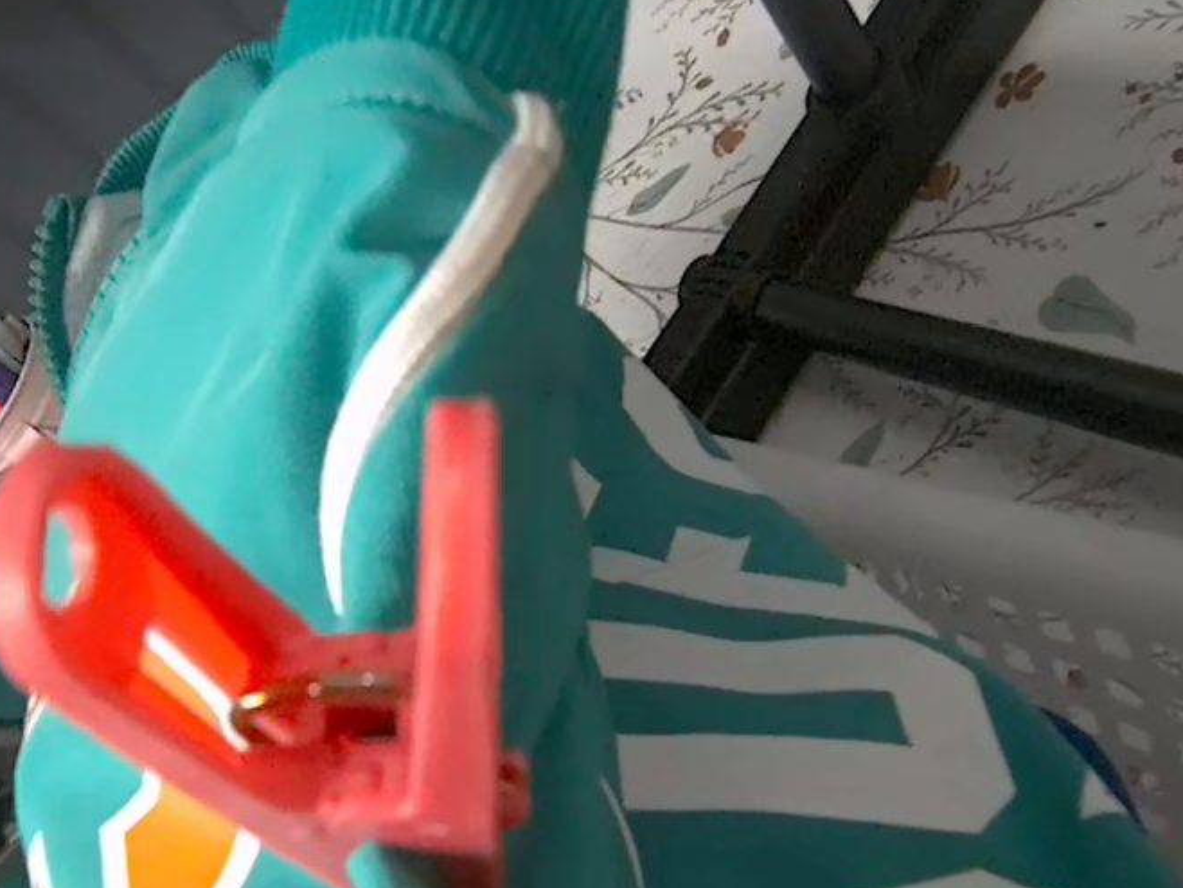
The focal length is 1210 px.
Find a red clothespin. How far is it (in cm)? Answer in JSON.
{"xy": [333, 741], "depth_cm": 7.8}
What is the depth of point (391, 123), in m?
0.103
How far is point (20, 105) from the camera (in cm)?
65.6
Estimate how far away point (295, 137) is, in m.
0.110
